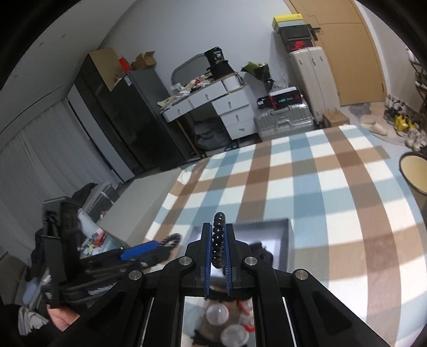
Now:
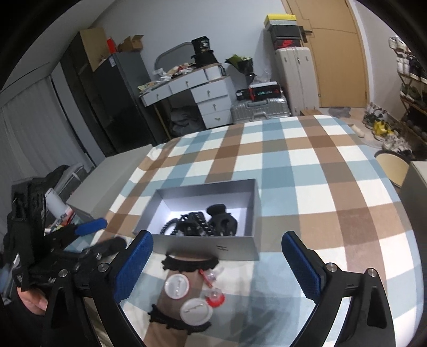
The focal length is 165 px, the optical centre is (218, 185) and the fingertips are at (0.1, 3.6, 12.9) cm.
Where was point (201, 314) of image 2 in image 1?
[239, 338]
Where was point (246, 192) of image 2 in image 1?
[280, 227]
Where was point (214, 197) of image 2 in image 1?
[250, 233]
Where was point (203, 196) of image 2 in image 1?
[240, 232]
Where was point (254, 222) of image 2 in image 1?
[288, 256]
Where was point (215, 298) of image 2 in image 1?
[252, 324]
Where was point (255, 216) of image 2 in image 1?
[289, 251]
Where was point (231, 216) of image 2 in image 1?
[267, 251]
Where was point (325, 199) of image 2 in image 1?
[353, 227]
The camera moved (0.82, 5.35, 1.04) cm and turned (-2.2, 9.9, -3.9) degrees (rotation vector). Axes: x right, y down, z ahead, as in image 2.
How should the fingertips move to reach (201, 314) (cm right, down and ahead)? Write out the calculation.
In image 1: (239, 338)
Lens distortion: too large to triangulate
Depth by eye ≈ 15.7 cm
Right of the camera ≈ -2.1 cm
Down from the camera ≈ 16.0 cm
From the fingertips = (right, down, depth) - fingertips = (-2.1, 16.0, 15.7) - (0.1, 3.6, 12.9) = (-2.2, 12.4, 2.8) cm
Between the fingers? no
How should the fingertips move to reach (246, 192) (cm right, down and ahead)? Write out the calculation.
In image 1: (280, 227)
Lens distortion: too large to triangulate
Depth by eye ≈ 25.0 cm
Right of the camera ≈ 4.4 cm
Down from the camera ≈ 1.0 cm
From the fingertips = (right, down, depth) - fingertips = (4.4, 1.0, 25.0) - (0.1, 3.6, 12.9) = (4.3, -2.6, 12.1) cm
Between the fingers? no
